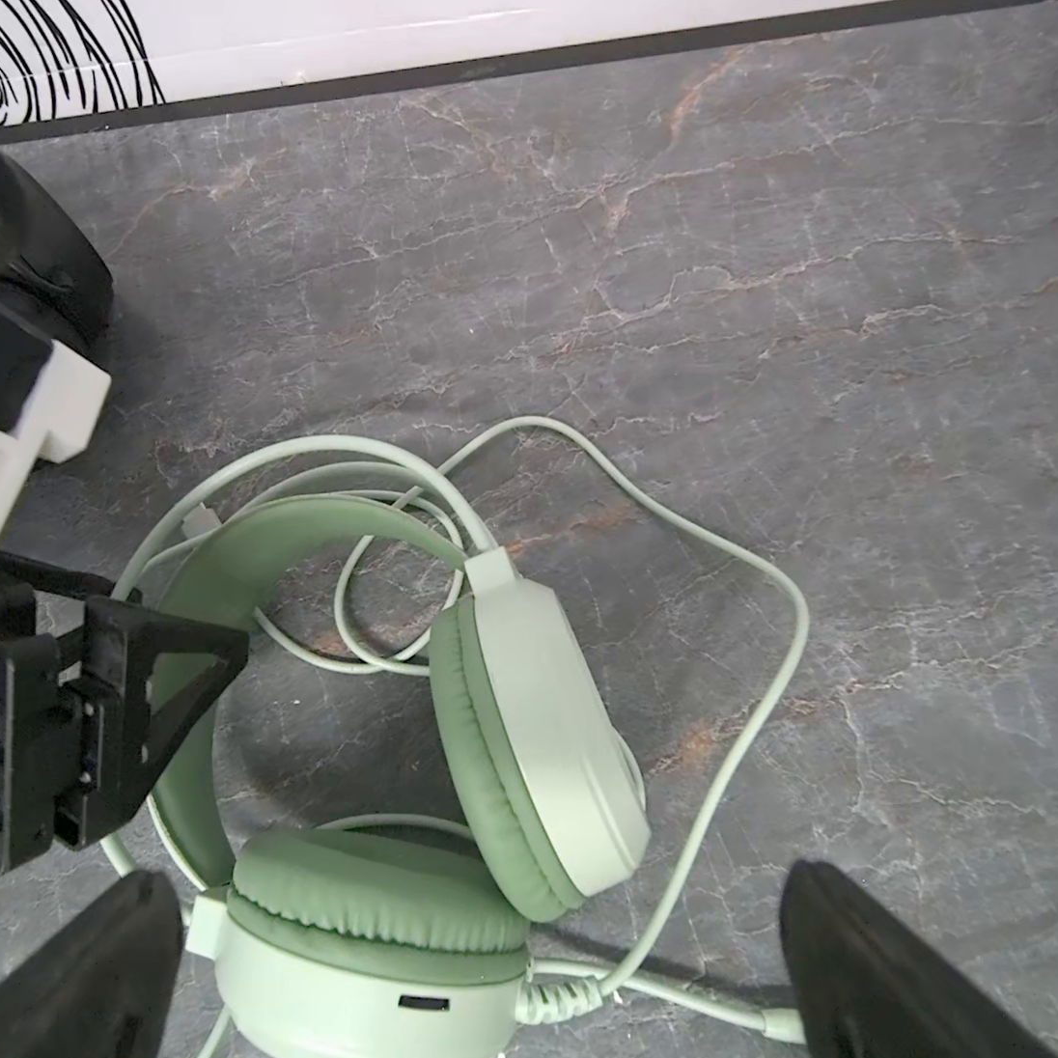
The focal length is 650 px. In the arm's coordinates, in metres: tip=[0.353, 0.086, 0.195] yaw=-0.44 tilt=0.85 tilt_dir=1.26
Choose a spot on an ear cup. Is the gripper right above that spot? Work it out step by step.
Ear cup: at (365, 964)
Going straight down, the gripper lands at: (519, 850)
Error right in the image ≈ -0.044 m
Error up in the image ≈ -0.026 m
Image right, in the arm's axes = (cos(yaw), sin(yaw)) = (cos(-0.44), sin(-0.44)) = (0.905, -0.426)
Image up, in the arm's axes = (-sin(yaw), cos(yaw)) = (0.426, 0.905)
Move = error right · image right + error up · image up = -0.044 · (0.905, -0.426) + (-0.026) · (0.426, 0.905) = (-0.051, -0.005) m
Goal = tip + move = (0.353, 0.086) + (-0.051, -0.005) = (0.302, 0.081) m
Length of the move = √((-0.051)² + (-0.005)²) = 0.051 m
Lined up (within 0.02 m)? 0.051 ≥ 0.02, so no
